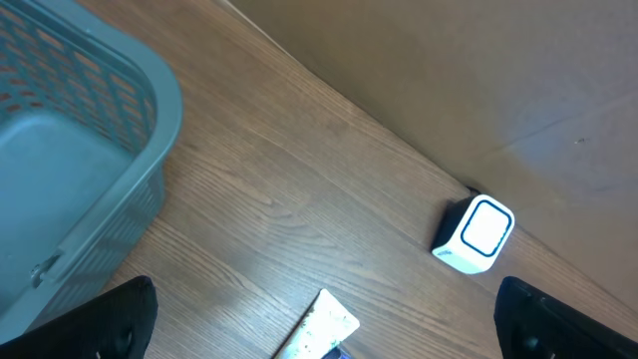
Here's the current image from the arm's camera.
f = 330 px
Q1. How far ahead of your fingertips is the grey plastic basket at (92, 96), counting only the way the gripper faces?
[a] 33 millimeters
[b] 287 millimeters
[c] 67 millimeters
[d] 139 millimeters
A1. b

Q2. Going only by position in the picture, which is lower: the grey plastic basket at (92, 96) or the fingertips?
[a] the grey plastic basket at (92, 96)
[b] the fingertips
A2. b

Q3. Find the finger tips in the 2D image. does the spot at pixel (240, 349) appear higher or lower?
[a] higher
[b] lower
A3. b

